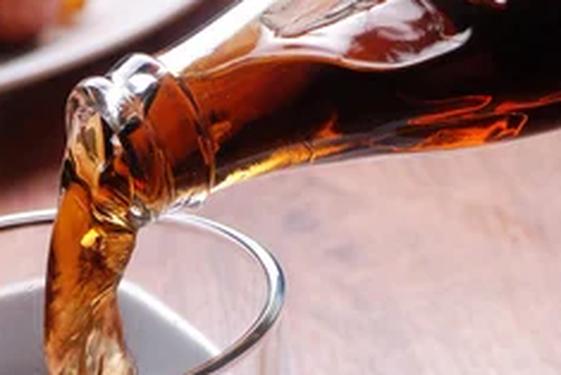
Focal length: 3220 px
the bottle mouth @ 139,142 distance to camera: 21.4 in
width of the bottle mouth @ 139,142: 1.0 in
